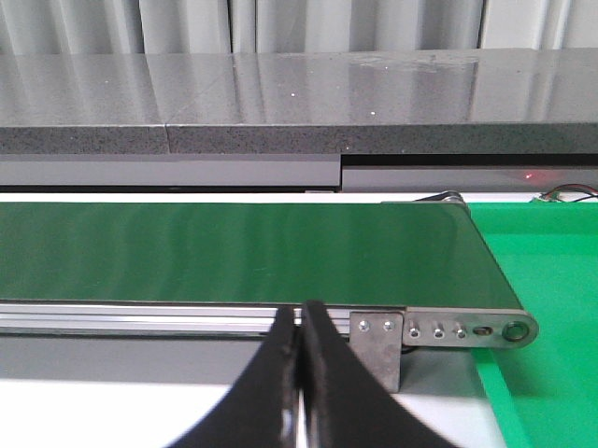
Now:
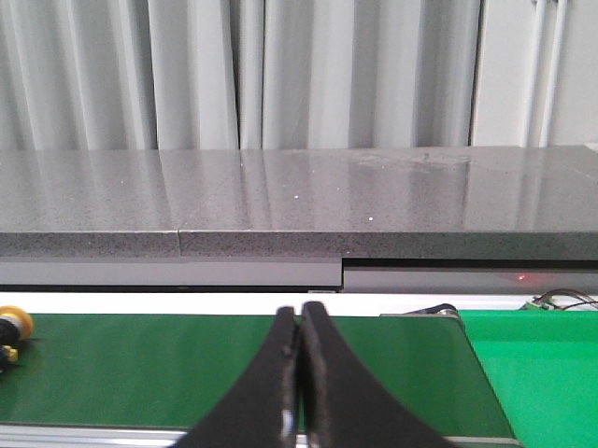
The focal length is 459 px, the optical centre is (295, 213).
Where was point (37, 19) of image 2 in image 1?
out of view
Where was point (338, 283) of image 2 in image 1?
[337, 183]
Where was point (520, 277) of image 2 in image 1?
[528, 175]
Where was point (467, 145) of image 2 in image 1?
[476, 47]
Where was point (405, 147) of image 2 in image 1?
[409, 49]
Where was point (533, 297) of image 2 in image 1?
[541, 193]
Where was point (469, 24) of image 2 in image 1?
out of view
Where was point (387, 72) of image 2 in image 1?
out of view
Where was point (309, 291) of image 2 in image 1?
[306, 191]
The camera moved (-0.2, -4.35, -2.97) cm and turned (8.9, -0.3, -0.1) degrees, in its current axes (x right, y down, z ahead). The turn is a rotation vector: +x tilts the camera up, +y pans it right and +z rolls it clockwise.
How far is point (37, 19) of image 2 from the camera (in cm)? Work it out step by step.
Same point in image 1: out of view, so can't triangulate
Estimated depth ≈ 115.3 cm
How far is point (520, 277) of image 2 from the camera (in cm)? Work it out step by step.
Same point in image 1: (528, 175)
Lens distortion: small
Corrected for the turn = (528, 175) rotated by (-8.9, 0.3, 0.1) degrees = (531, 247)
Parallax in y = 247 - 277 = -30 px
Pixels from centre = 247 - 213 = 34 px
Depth = (focal length · move down - pixels from centre · move ahead) / parallax = (459 · (-4.35) - 34 · (-2.97)) / (-30) = (-1996.65 - (-100.98)) / (-30) = -1895.67 / (-30) = 63.2 cm
